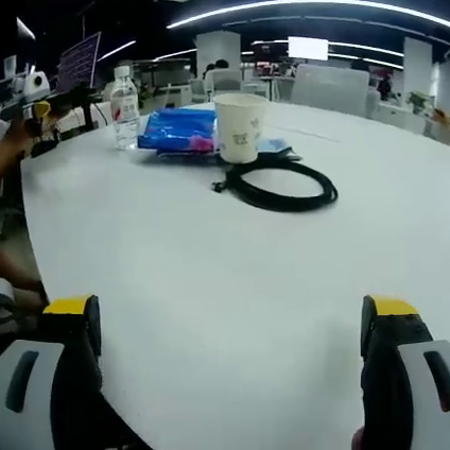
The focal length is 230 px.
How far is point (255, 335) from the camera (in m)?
0.118
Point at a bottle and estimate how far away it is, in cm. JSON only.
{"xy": [124, 93], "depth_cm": 38.1}
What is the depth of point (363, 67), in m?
3.593
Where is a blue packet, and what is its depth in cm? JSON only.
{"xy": [174, 128], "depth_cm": 35.4}
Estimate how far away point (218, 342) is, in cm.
11.5
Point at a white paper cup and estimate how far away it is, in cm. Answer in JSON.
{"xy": [240, 110], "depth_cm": 25.2}
